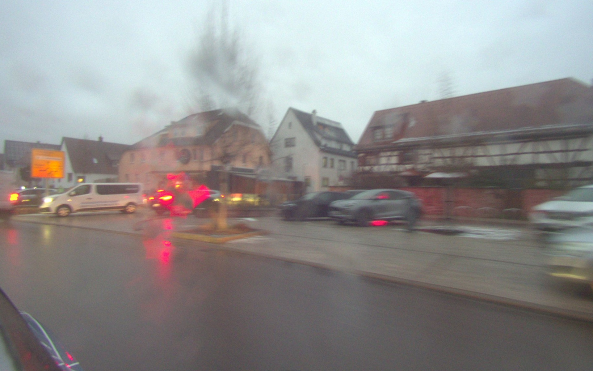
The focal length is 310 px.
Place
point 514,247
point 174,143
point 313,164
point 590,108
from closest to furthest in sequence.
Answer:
point 514,247
point 590,108
point 174,143
point 313,164

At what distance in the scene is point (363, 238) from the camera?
9577 mm

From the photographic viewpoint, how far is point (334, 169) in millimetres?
45791

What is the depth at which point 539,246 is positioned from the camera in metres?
8.38

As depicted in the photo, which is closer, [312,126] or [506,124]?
[506,124]

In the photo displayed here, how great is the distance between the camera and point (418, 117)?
1233 inches

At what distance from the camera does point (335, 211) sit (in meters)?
12.8

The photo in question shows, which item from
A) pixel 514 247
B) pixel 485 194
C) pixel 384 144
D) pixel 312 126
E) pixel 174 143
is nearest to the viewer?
pixel 514 247

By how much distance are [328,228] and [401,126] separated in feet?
75.8

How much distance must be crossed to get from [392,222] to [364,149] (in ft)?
64.8

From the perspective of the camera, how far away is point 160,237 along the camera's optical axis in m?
10.5

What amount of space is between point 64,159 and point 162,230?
547 inches

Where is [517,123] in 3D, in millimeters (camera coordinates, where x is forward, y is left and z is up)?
(24017, -17587, 4635)

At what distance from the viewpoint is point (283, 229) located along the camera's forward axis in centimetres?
1177

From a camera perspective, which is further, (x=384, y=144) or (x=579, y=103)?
(x=384, y=144)

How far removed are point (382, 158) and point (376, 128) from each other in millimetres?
3185

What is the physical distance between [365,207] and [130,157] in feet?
124

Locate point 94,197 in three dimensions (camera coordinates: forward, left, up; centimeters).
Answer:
(1857, 1187, -77)

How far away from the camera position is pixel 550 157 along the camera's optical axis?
72.0 ft

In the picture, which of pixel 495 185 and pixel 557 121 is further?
pixel 557 121

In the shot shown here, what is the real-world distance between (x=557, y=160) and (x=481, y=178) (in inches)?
256

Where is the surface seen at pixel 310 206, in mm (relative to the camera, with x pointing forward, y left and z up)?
(14416, -880, -1024)

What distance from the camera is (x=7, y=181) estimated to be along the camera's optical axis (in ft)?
47.1
